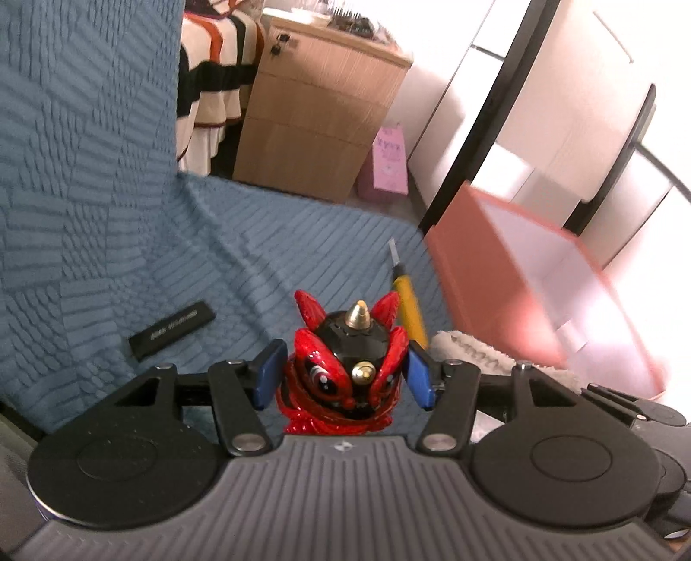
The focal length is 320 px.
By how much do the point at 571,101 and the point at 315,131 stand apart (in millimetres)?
735

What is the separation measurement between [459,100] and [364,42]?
1.864ft

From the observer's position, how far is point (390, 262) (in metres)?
0.41

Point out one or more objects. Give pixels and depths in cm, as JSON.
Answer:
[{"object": "red-and-black horned figurine", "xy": [346, 358], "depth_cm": 12.5}, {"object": "blue quilted cover", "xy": [242, 268], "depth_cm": 32.1}]

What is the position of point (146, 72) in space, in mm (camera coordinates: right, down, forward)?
(-191, -188, 219)

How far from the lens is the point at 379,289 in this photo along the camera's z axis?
37.1 cm

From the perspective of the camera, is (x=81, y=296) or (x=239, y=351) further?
(x=239, y=351)

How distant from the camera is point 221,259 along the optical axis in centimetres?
32.4

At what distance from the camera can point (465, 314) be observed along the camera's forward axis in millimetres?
353

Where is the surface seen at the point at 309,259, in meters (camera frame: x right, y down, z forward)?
(-0.042, -0.011, 0.366)

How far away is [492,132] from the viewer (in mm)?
375

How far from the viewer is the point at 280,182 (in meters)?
1.04

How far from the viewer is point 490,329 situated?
309 millimetres

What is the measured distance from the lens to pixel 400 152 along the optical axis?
1266 millimetres

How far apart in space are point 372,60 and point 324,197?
0.51 m

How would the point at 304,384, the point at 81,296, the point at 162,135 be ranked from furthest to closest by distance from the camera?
1. the point at 162,135
2. the point at 81,296
3. the point at 304,384

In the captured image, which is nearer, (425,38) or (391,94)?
(391,94)

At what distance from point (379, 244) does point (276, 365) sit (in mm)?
323
